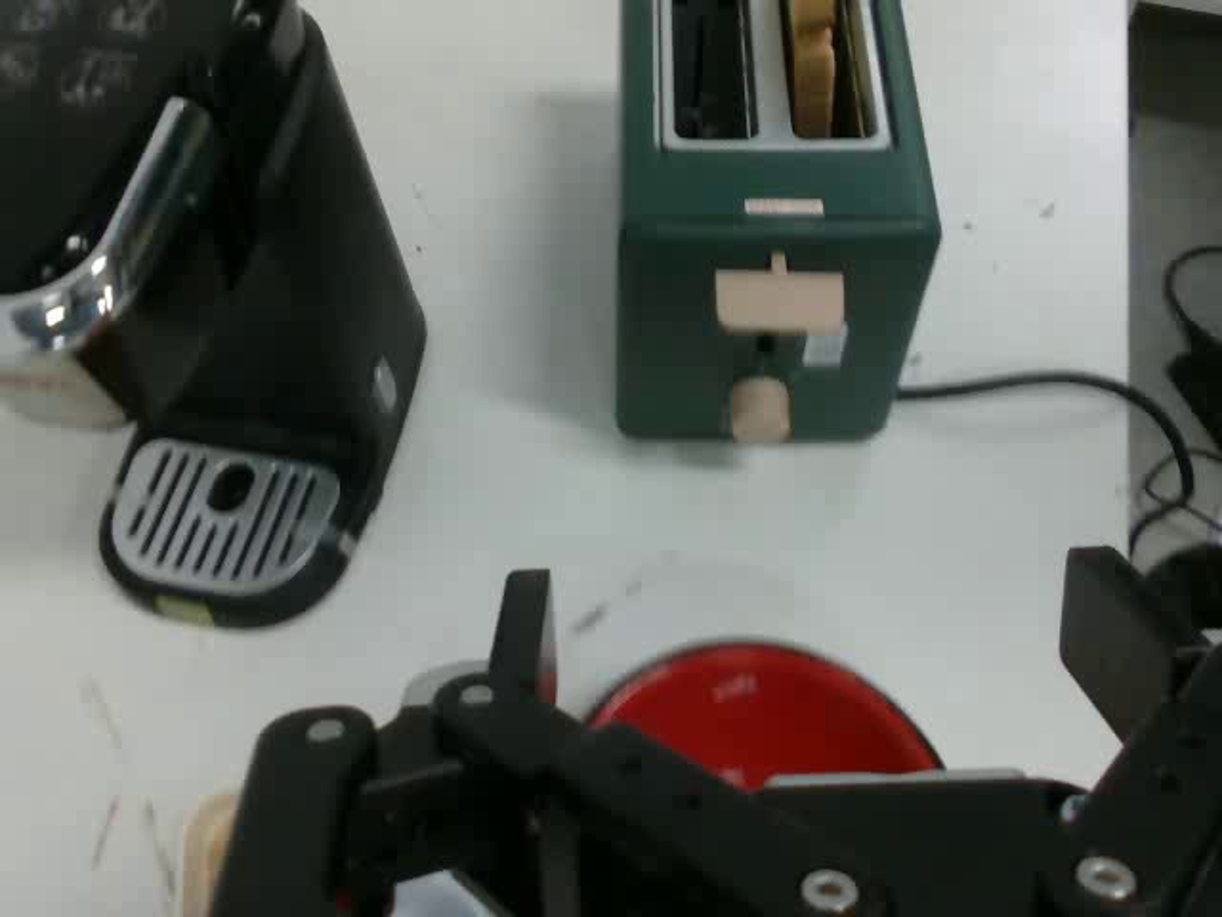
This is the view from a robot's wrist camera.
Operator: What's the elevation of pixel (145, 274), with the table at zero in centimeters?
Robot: 22.3 centimetres.
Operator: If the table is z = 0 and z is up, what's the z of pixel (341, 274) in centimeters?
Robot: 12.1 centimetres.
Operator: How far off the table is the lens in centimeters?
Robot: 49.7 centimetres.
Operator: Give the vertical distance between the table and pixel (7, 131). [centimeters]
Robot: 24.1 centimetres.
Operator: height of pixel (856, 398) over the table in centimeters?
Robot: 4.6 centimetres.
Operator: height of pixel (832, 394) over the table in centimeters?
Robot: 5.1 centimetres.
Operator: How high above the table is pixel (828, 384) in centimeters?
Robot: 5.9 centimetres.
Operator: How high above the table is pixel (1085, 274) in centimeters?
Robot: 0.0 centimetres.
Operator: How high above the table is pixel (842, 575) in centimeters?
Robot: 0.0 centimetres.
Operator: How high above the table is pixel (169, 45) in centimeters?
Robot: 24.1 centimetres.
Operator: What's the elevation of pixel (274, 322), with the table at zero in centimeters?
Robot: 11.8 centimetres.
